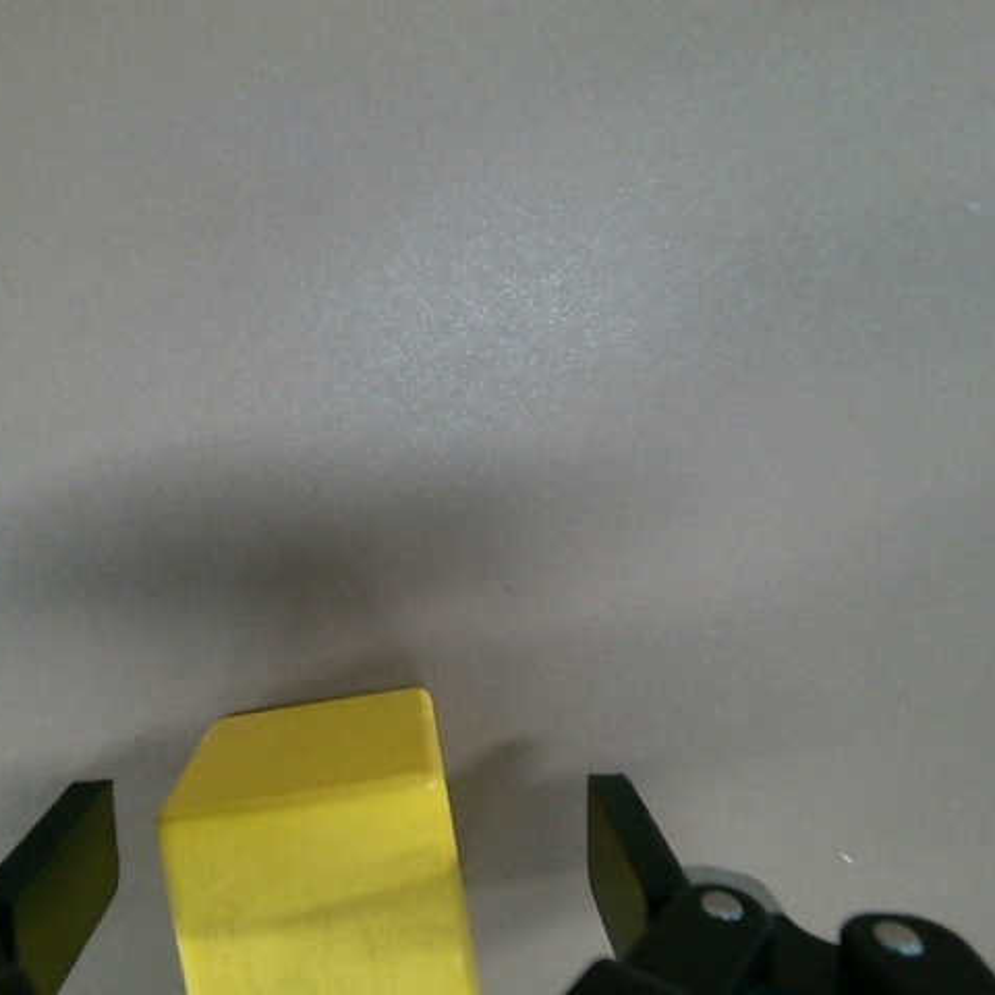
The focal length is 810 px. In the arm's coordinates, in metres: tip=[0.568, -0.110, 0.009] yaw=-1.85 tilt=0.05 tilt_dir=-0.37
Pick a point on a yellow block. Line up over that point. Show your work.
Yellow block: pixel (305, 819)
Spot straight below the gripper: (352, 792)
Offset right in the picture: about -0.007 m
Offset up in the picture: about 0.005 m, after correcting for the viewing angle (in raw pixels, the point is below the landing spot)
Picture right, in the arm's axes = (cos(yaw), sin(yaw)) = (cos(-1.85), sin(-1.85)) = (-0.276, -0.961)
Picture up, in the arm's axes = (-sin(yaw), cos(yaw)) = (0.961, -0.276)
Move = offset right * picture right + offset up * picture up = -0.007 * (-0.276, -0.961) + 0.005 * (0.961, -0.276) = (0.007, 0.005) m
Target = tip + move = (0.568, -0.110) + (0.007, 0.005) = (0.575, -0.105) m
Distance to move = sqrt(0.007^2 + 0.005^2) = 0.009 m
Lined up before moving (within 0.02 m)? 0.009 < 0.02, so yes
